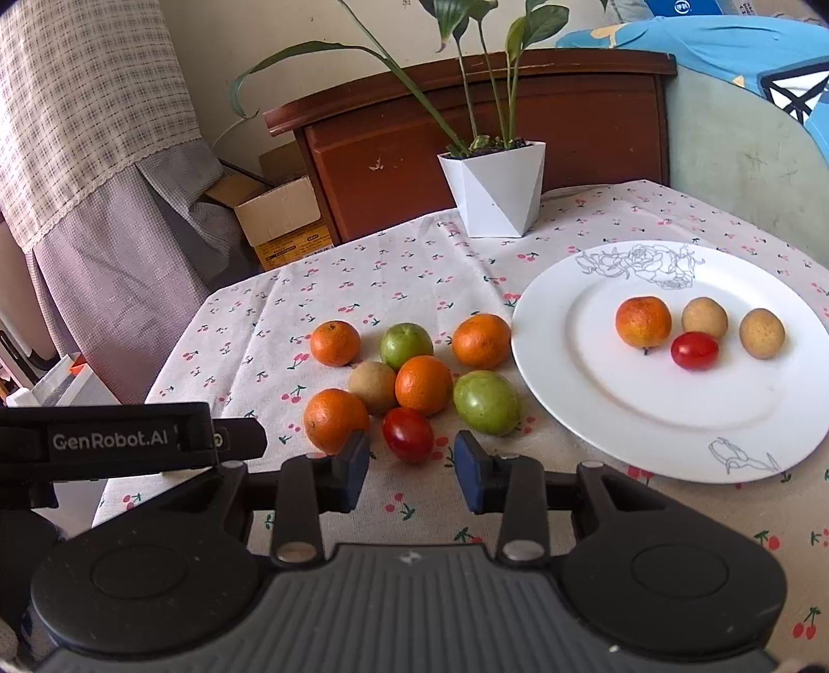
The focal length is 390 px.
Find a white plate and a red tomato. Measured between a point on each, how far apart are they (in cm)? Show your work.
White plate: pixel (648, 414), depth ~ 14.6 cm
Red tomato: pixel (408, 434), depth ~ 16.4 cm
Offset across the image ~ 10.7 cm
Depth offset = 16.4 - 14.6 = 1.8 cm
Straight-line distance = sqrt(offset across the image**2 + depth offset**2) = sqrt(10.7**2 + 1.8**2) = 10.9 cm
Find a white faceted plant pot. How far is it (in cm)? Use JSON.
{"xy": [495, 194], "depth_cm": 31.3}
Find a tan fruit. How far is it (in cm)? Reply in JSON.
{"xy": [373, 387], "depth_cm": 18.8}
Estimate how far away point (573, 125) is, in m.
0.358
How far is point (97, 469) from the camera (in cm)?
7.2
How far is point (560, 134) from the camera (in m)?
0.364
